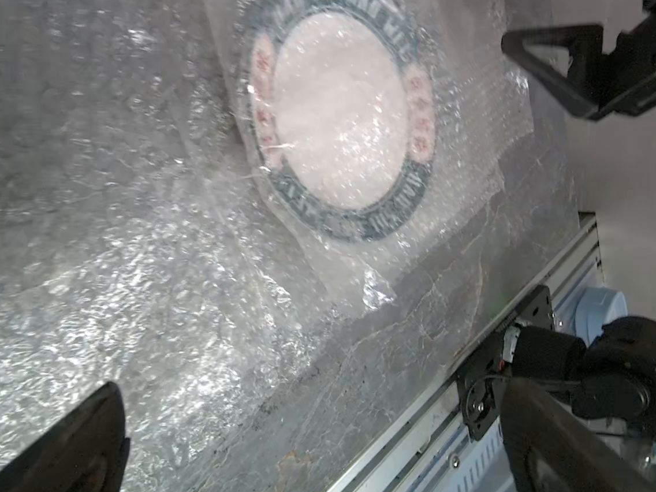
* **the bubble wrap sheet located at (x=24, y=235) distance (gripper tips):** 0.147 m
